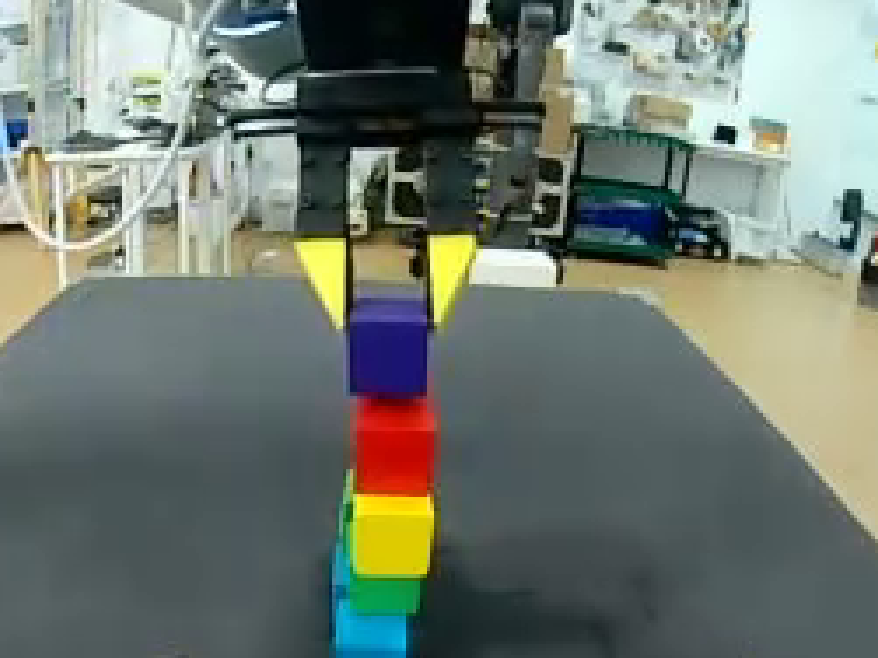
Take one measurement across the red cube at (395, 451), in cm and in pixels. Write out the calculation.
Actual size ≈ 3.5 cm
Endpoints: (395, 400), (395, 491)
Apparent size = 491 - 400 = 91 px
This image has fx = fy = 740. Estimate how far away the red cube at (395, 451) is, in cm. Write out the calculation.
Distance from the camera = focal length · actual size / apparent size = 740 · 3.5 / 91 = 28.5 cm
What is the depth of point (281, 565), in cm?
37.5
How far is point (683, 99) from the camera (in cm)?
434.2
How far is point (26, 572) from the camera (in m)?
0.334
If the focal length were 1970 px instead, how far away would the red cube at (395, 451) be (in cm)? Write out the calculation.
Distance from the camera = focal length · actual size / apparent size = 1970 · 3.5 / 91 = 75.8 cm
